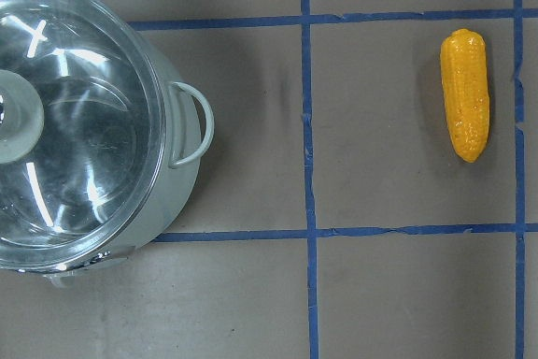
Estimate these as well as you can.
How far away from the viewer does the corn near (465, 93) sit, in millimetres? about 447 mm
